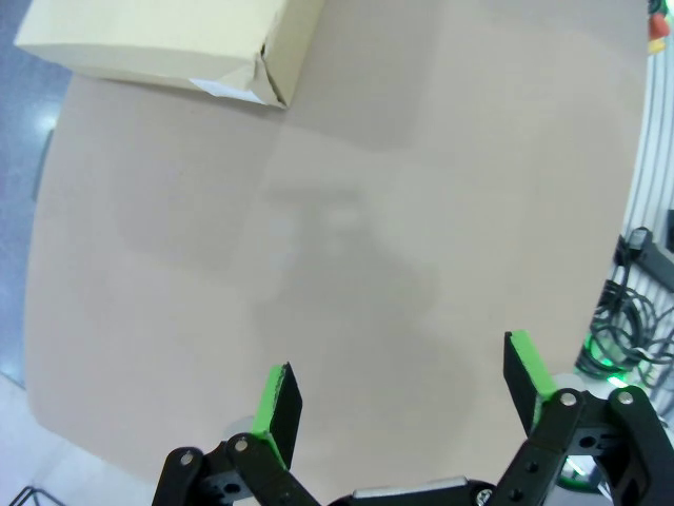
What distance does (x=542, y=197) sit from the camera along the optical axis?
326 mm

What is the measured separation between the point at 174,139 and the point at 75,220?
135mm

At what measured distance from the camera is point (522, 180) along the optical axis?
12.75 inches

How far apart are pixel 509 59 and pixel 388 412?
1.190 feet

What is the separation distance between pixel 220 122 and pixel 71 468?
1.883m

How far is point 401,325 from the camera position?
0.341 metres

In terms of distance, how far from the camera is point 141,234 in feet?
1.058

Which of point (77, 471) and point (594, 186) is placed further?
point (77, 471)

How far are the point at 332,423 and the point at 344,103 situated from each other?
298 mm

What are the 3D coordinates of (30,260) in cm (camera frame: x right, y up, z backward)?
(-34.1, -0.2, -32.4)

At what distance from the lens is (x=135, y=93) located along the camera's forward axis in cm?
30.3

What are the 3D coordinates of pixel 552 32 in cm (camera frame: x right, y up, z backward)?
(21.9, 23.3, -30.1)

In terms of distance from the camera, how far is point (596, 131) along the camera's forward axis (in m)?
0.317

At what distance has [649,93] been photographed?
431 millimetres

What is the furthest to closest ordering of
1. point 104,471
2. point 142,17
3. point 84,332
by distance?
point 104,471, point 84,332, point 142,17

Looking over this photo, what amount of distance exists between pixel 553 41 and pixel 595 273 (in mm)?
245

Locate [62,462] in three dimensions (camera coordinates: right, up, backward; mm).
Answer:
(-1313, -964, -1287)

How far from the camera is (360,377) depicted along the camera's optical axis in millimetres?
348

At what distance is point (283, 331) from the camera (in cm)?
33.9

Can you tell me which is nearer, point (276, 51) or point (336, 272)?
point (276, 51)

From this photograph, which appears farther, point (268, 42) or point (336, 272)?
point (336, 272)

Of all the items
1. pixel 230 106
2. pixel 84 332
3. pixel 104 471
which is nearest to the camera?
pixel 230 106

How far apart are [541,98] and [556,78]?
3.2 cm
